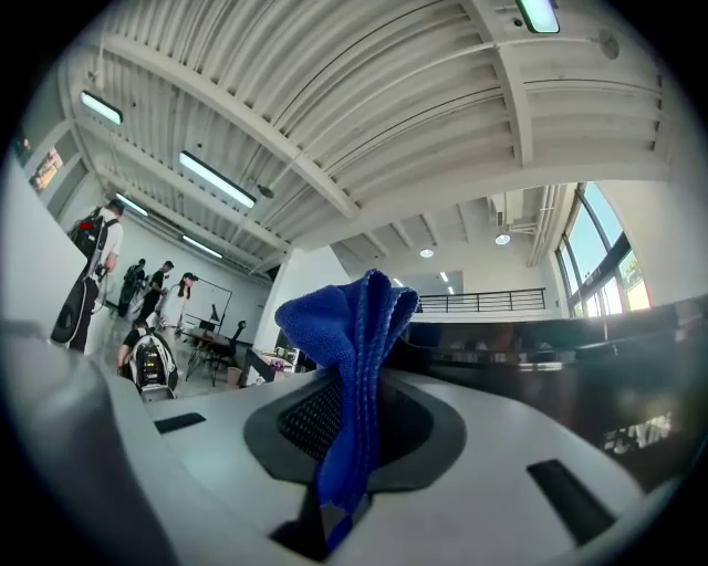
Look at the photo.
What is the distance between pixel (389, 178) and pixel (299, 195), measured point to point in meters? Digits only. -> 1.24
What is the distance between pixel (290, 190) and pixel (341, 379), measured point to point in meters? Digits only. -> 2.54
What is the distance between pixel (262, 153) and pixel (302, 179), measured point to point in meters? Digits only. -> 0.58
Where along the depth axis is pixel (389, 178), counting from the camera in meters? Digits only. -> 1.64
